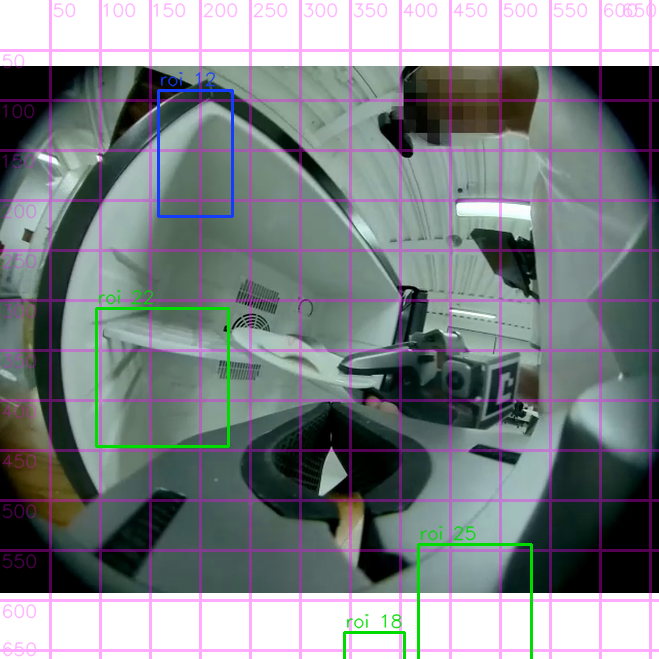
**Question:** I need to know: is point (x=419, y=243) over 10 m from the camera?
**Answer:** No.

